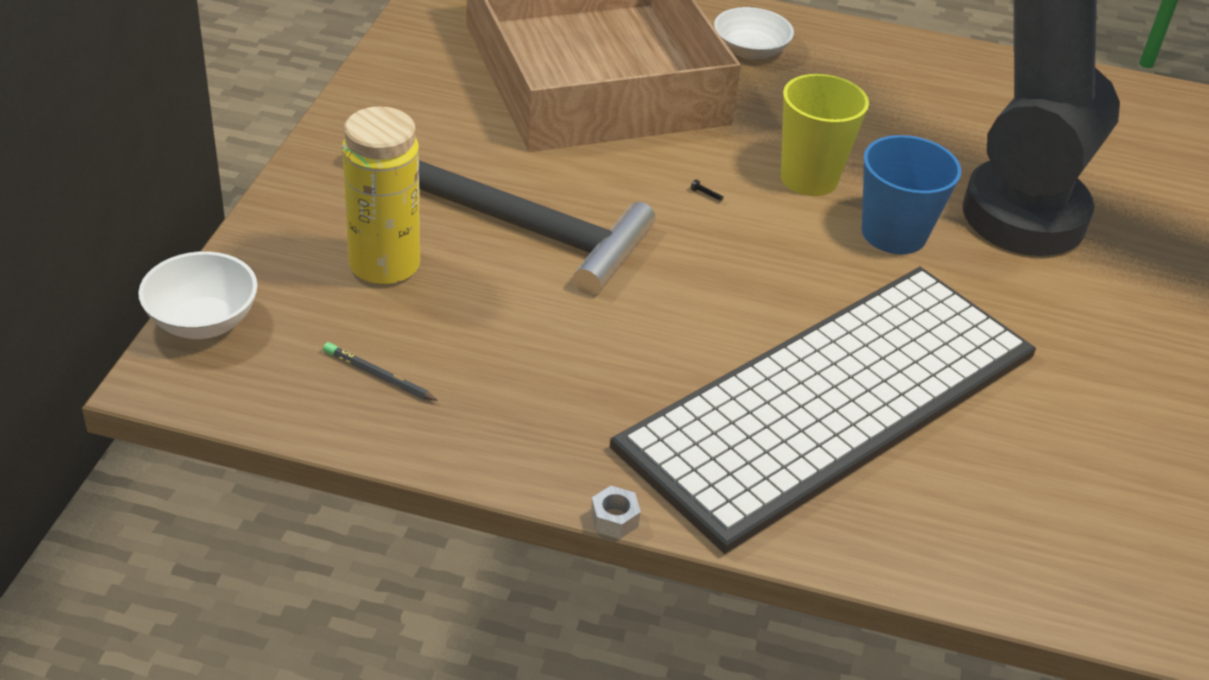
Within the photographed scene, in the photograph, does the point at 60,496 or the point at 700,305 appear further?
the point at 60,496

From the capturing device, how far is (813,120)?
1.325 meters

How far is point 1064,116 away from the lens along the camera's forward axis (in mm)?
1259

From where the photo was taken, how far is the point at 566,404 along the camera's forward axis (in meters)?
1.166

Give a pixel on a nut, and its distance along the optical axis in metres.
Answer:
[617,502], 1.084 metres

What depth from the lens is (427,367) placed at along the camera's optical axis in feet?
3.890

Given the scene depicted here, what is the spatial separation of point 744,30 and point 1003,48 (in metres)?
0.287

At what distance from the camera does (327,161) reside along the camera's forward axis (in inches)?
54.24

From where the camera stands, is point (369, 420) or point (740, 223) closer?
point (369, 420)

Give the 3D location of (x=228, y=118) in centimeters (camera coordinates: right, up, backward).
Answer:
(-63.0, 37.1, -247.9)

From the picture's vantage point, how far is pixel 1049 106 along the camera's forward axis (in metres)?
1.264

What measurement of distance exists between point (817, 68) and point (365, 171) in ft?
1.932

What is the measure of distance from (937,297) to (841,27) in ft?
1.549

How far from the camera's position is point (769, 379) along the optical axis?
3.884 feet

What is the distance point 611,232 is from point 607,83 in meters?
0.177

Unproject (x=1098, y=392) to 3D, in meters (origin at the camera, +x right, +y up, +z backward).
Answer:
(0.408, -0.043, -1.221)

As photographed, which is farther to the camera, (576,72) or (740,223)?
(576,72)

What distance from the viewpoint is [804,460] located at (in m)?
1.117

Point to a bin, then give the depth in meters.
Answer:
(604, 53), 1.545 meters
